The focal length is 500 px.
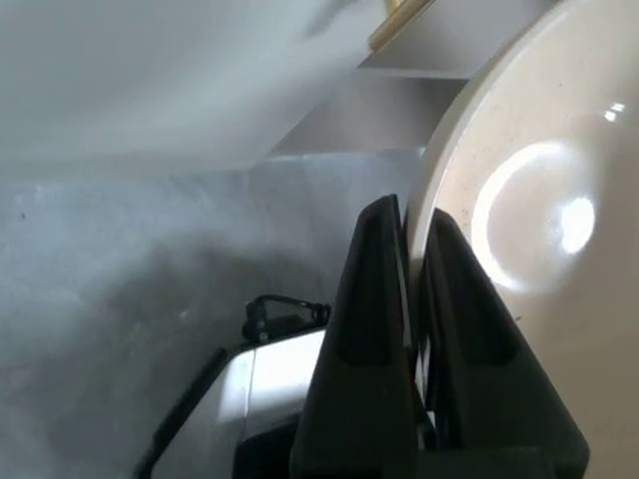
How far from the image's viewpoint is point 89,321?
2.367 ft

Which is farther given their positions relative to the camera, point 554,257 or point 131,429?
point 131,429

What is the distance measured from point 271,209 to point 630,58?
70.3 centimetres

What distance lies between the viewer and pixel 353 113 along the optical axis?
731 millimetres

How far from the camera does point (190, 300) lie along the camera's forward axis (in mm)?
771

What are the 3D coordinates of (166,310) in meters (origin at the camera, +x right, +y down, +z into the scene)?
(-0.223, 0.106, 0.759)

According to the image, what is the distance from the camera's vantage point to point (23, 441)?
2.281ft

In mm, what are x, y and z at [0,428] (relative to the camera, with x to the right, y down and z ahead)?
(-414, 247, 686)

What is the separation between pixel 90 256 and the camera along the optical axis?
72.0 cm

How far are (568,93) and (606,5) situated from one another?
0.027 metres

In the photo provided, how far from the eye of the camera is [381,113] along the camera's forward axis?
74.8cm

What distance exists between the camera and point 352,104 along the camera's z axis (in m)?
0.730

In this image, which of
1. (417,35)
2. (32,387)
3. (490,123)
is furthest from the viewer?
(32,387)

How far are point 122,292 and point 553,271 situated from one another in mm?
685

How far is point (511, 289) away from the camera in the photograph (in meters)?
0.155

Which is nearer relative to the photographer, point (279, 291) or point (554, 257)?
point (554, 257)

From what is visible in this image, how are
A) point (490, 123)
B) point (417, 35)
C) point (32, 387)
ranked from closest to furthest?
1. point (490, 123)
2. point (417, 35)
3. point (32, 387)

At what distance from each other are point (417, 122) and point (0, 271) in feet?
2.021

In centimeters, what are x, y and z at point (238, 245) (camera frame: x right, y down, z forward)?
(-12.4, 0.9, 79.3)

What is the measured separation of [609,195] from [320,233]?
69.2 cm

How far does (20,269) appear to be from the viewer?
687 millimetres

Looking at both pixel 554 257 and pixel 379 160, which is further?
pixel 379 160

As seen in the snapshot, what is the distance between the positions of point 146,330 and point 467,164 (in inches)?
27.55
